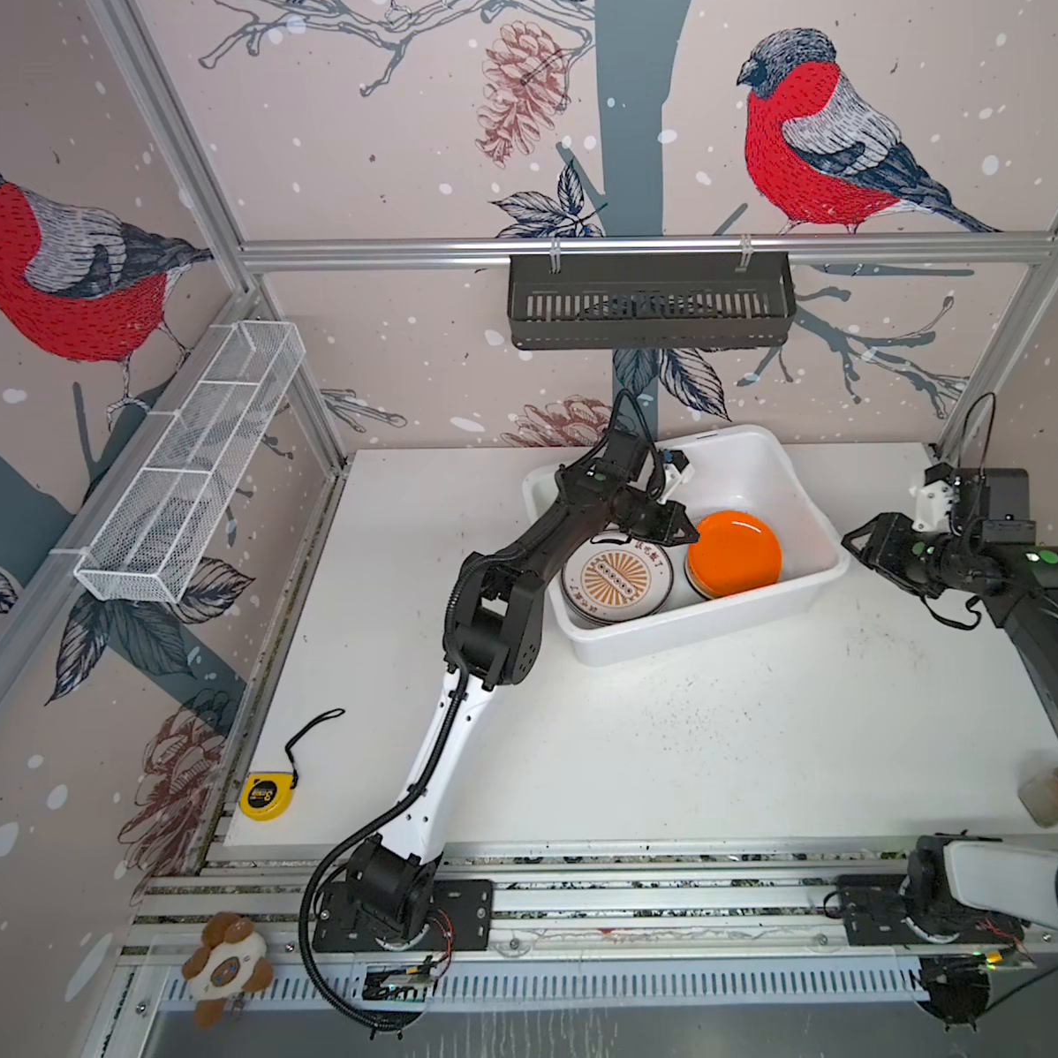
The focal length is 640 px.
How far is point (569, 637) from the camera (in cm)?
83.1
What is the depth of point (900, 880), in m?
0.764
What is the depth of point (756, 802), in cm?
82.9
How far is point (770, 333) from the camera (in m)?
0.929
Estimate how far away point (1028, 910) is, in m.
0.532
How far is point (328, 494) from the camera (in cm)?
124.8
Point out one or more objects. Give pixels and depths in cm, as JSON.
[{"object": "orange plate", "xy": [732, 550], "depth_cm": 102.6}, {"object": "yellow tape measure", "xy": [263, 796], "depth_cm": 82.1}, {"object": "black corrugated cable conduit", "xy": [386, 819], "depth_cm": 66.0}, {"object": "white plastic bin", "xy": [752, 468], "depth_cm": 111.9}, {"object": "black hanging wire basket", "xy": [572, 305], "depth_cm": 95.5}]
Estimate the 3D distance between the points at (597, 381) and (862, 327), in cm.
46.0
